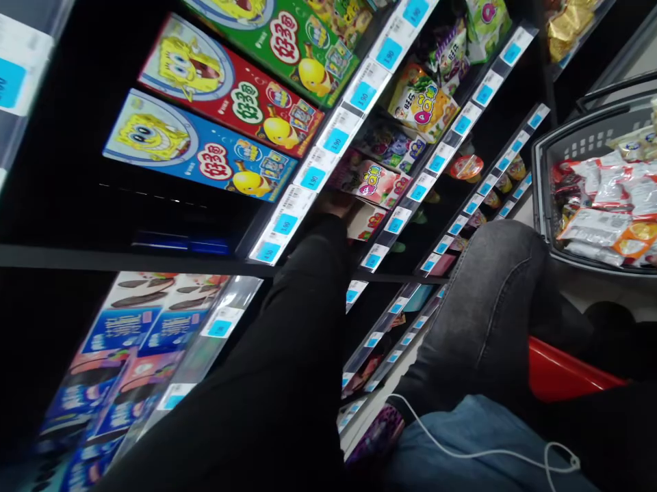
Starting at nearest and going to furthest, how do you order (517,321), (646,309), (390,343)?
(517,321)
(646,309)
(390,343)

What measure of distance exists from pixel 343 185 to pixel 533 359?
0.560 m

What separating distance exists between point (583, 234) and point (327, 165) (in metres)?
0.492

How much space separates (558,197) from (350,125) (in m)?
0.590

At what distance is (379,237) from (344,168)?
0.682ft

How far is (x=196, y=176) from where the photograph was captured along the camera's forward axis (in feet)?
1.136

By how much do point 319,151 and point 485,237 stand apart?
1.011ft

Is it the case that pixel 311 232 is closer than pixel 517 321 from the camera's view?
No

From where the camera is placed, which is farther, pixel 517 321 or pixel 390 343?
pixel 390 343

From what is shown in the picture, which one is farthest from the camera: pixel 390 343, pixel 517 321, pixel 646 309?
pixel 390 343

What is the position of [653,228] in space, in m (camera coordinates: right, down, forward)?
(0.538, -0.040, 0.198)

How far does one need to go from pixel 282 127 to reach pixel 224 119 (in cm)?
5.8

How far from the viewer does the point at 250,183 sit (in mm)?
365

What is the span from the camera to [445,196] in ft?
2.021

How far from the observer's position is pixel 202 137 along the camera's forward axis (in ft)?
1.054

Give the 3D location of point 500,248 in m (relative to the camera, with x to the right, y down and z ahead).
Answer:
(0.253, 0.005, 0.272)

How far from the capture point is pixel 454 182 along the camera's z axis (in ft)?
1.896

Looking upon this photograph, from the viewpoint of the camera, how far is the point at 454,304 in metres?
0.298

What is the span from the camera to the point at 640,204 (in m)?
0.210

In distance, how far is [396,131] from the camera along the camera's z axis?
452 mm

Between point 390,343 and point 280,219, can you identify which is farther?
point 390,343

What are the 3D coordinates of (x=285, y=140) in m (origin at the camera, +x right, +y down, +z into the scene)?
(-0.052, -0.189, 0.344)

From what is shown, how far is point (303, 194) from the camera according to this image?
0.379 metres
